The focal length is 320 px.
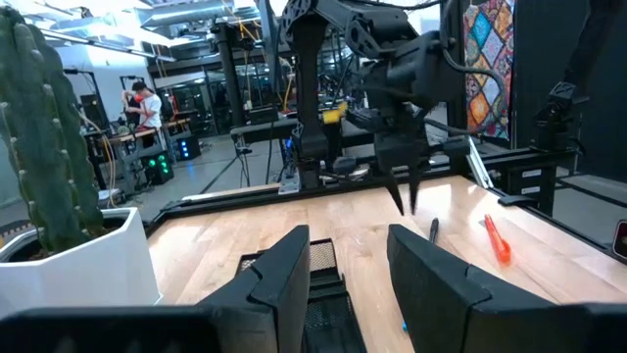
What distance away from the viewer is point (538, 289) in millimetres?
347

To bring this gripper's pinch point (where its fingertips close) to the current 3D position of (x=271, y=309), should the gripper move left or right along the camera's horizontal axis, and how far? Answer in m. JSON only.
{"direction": "left", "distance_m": 0.018}

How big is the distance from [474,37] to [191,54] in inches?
152.71

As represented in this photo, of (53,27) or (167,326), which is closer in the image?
(167,326)

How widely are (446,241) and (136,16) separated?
5.345m

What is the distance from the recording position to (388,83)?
1.253 feet

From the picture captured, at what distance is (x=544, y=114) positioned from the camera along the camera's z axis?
0.772 meters

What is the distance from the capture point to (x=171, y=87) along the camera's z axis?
476.4 centimetres

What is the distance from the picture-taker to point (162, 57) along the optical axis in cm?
468.7

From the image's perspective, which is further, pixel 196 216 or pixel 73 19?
pixel 73 19

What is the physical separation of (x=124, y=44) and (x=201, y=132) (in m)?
1.620

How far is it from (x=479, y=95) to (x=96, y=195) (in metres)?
4.001

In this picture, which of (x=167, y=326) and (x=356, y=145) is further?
(x=356, y=145)

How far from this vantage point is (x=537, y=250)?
0.416 m

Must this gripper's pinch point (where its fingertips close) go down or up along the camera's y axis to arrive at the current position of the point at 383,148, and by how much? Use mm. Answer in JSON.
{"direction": "up", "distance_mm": 58}

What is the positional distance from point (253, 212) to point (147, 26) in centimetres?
488.2

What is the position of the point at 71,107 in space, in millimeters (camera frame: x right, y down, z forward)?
(-262, -78, 335)

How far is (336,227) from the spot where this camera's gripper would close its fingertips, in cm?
48.3

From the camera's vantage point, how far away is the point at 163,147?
4.407 m

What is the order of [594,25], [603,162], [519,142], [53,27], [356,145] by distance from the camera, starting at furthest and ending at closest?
1. [53,27]
2. [519,142]
3. [603,162]
4. [356,145]
5. [594,25]

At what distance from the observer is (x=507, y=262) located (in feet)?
1.327

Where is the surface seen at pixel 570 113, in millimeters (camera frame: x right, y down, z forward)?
(597, -157, 736)

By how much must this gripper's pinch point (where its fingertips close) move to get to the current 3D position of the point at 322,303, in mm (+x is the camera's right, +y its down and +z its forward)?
(-3, 112, 227)

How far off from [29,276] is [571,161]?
3.367 feet

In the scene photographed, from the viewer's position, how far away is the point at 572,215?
204.4cm

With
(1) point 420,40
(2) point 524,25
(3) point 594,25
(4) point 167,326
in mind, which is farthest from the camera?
(2) point 524,25

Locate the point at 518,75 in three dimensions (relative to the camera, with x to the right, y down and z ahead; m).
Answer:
(2.057, -1.066, 3.190)
